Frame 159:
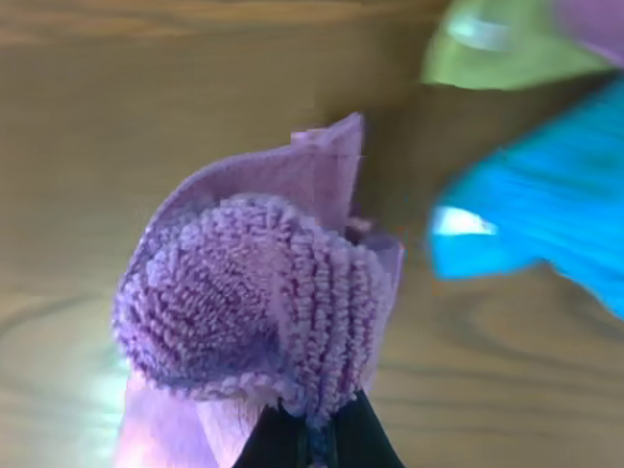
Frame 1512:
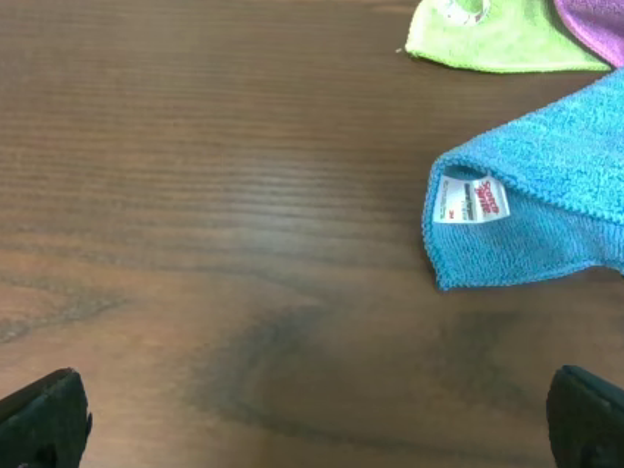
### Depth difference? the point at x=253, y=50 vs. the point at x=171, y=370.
76 mm

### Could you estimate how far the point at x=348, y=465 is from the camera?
167 mm

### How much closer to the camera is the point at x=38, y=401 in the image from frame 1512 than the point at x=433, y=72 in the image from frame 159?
215 mm

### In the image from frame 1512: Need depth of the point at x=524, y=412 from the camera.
180 mm

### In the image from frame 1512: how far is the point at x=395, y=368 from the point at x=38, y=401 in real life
131 mm

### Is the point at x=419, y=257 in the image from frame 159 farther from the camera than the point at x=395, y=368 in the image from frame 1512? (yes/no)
Yes

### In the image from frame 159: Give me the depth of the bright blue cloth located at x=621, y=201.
276 mm

